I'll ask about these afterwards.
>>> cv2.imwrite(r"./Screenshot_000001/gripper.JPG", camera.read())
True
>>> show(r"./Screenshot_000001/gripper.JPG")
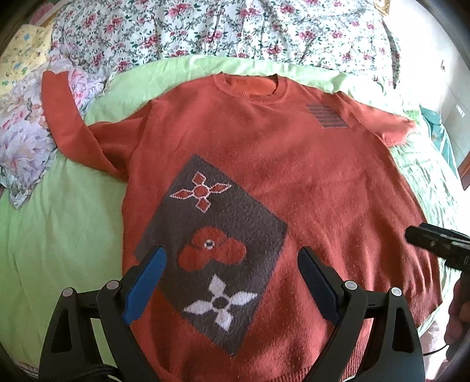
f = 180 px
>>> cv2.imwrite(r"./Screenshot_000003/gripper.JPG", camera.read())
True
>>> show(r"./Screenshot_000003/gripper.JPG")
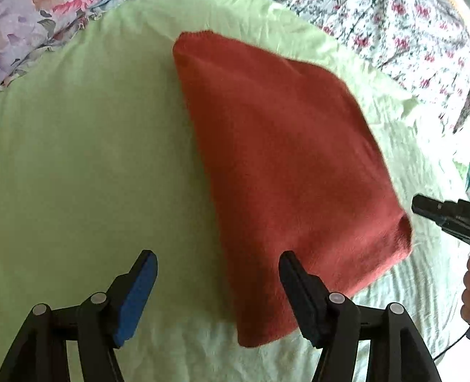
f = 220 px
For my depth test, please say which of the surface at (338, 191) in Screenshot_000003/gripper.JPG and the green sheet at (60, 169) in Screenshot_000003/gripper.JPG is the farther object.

The surface at (338, 191) in Screenshot_000003/gripper.JPG lies farther out.

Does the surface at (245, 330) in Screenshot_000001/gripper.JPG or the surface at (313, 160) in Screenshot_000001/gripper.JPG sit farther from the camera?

The surface at (313, 160) in Screenshot_000001/gripper.JPG is more distant.

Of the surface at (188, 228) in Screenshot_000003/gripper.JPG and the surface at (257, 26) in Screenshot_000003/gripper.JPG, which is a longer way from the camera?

Farther: the surface at (257, 26) in Screenshot_000003/gripper.JPG

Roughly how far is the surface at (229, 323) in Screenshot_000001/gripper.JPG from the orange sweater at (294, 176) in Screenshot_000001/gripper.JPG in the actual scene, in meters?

Roughly 0.188 metres.

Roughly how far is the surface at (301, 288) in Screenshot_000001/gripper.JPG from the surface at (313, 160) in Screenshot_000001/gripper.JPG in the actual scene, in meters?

Estimated: 0.178 metres.

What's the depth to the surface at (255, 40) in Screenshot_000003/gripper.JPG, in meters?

Close to 0.322 metres.

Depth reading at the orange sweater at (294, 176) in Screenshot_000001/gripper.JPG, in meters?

Looks like 0.227 metres.

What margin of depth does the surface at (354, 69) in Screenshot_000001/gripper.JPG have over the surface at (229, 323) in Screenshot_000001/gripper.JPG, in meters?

Around 0.262 metres, I think.

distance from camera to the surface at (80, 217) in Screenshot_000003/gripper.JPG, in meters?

That's 0.146 metres.

